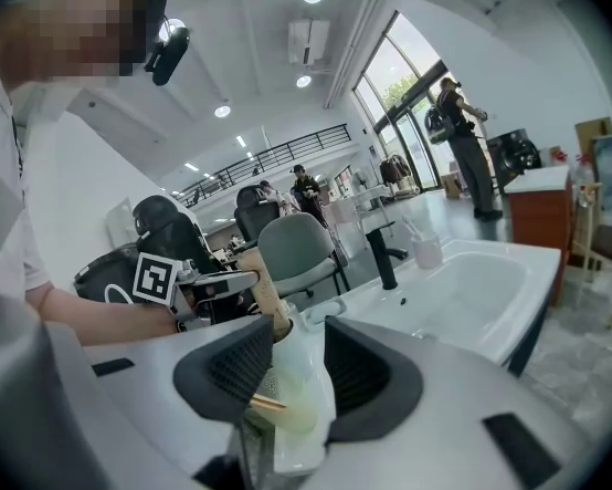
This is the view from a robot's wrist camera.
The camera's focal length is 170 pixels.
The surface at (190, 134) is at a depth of 485 centimeters.
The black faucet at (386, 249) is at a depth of 43 centimeters.
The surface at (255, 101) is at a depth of 478 centimeters.
